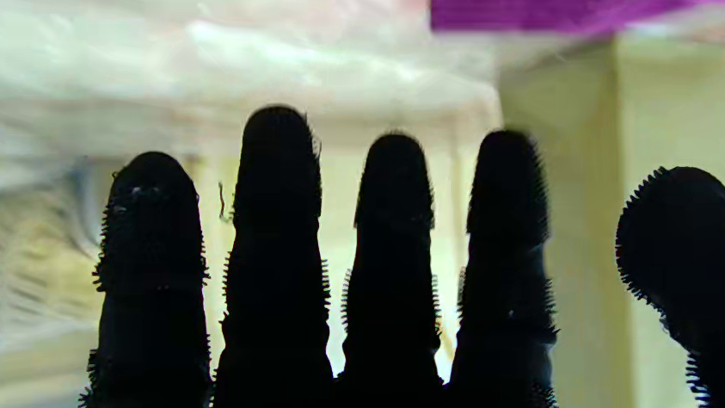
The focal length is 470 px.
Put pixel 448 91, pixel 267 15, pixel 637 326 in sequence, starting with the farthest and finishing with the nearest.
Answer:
pixel 448 91
pixel 637 326
pixel 267 15

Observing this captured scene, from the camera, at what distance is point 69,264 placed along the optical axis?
50.8 centimetres

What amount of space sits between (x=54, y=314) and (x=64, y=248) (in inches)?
2.72

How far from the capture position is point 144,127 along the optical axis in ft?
1.308

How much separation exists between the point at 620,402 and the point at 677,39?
0.216m

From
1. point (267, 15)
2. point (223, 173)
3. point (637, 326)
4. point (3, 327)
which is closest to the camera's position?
point (267, 15)

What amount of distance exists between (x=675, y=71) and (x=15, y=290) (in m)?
0.596

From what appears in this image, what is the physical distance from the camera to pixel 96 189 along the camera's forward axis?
53.1cm

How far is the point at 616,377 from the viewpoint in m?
0.265

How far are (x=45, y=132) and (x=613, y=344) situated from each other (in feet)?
1.458

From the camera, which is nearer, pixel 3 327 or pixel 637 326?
pixel 637 326

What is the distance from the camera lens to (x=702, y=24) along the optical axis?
253 millimetres

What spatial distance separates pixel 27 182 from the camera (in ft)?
1.661

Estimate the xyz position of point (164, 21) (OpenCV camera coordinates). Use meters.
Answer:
(-0.090, -0.083, 0.218)

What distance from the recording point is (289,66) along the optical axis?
28.3cm

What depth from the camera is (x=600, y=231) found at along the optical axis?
269 mm

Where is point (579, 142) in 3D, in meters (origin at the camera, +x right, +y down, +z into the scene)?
(0.133, -0.038, 0.281)

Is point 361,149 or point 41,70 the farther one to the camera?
point 361,149

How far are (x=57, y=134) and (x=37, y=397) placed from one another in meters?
0.247

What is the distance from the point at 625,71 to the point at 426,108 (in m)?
0.165

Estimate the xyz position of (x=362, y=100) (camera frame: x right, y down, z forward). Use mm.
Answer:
(1, -80, 363)

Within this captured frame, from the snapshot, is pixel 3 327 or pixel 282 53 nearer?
pixel 282 53

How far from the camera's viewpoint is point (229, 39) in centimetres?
24.0
